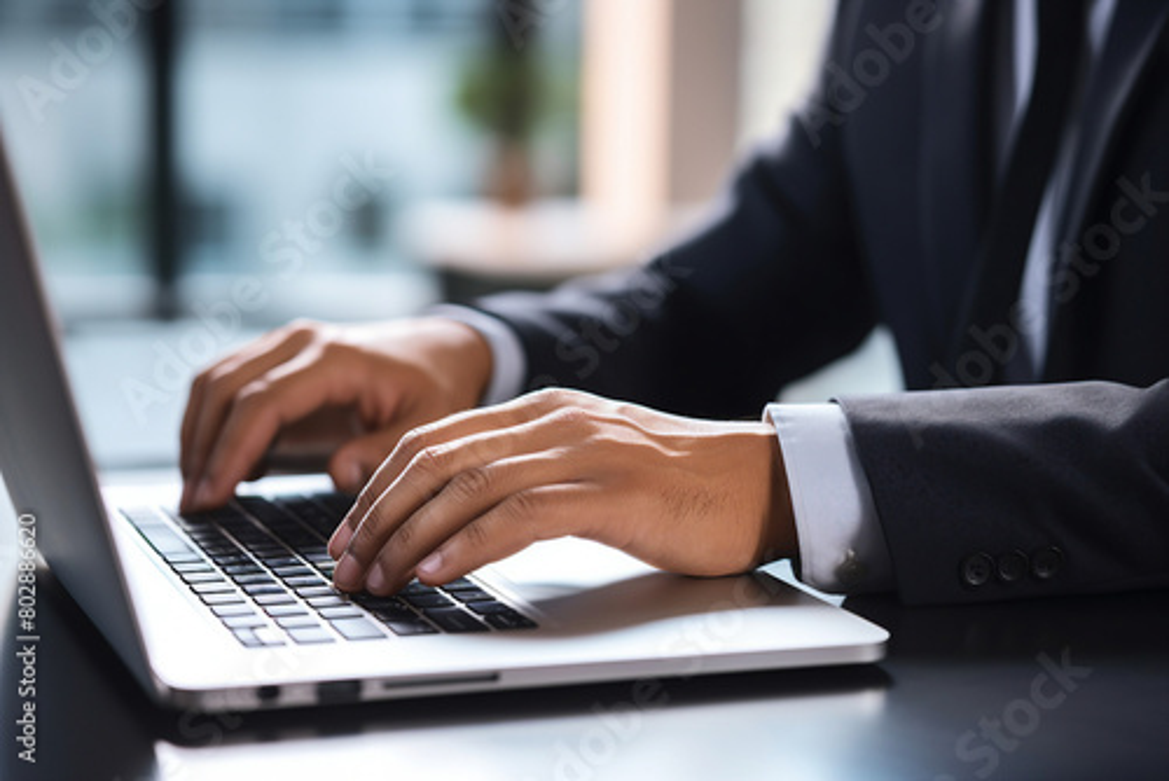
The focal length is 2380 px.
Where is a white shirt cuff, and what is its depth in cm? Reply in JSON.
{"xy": [831, 501], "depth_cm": 87.9}
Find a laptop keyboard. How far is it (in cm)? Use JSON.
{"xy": [295, 578], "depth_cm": 84.9}
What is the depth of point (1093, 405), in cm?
91.3
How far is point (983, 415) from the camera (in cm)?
89.7
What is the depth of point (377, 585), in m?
0.82
